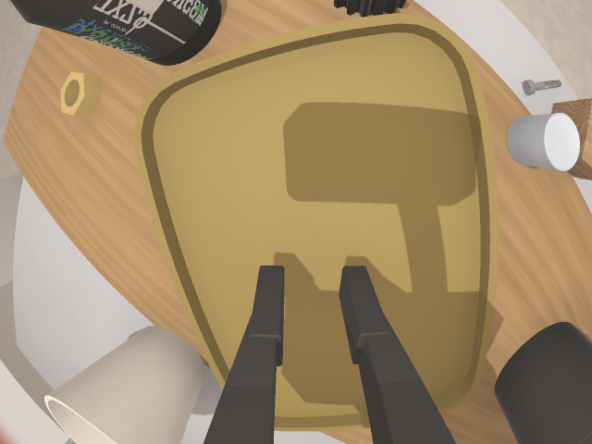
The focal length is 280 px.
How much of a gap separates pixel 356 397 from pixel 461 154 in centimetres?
15.3

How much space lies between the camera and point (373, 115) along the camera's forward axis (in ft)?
0.36

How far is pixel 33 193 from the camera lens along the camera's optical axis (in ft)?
0.52

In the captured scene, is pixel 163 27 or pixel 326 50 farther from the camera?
pixel 326 50

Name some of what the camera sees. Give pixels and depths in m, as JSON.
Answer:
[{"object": "bolt", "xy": [532, 87], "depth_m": 0.088}, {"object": "tray", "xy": [328, 196], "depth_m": 0.122}, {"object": "cylinder", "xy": [544, 141], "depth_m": 0.075}, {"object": "block", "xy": [585, 129], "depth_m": 0.070}, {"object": "nut", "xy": [85, 95], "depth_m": 0.116}, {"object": "cup", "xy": [132, 392], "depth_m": 0.102}]

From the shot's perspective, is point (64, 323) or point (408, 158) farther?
point (64, 323)

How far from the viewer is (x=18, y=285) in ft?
0.65

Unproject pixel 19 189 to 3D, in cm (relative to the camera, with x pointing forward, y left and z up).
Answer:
(93.2, 143.7, 17.1)

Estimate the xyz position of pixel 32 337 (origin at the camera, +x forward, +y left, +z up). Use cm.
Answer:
(22.0, 33.7, -14.8)

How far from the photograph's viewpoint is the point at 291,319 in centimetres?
14.1

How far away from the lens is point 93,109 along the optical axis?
0.13m

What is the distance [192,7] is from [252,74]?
4.2 centimetres

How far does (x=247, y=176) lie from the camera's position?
0.12 metres

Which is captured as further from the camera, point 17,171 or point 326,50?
point 17,171

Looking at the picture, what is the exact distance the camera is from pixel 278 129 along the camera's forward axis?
117 millimetres

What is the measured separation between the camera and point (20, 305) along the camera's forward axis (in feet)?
0.68

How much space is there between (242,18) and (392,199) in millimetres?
112

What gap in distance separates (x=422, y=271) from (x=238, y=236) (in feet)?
0.30
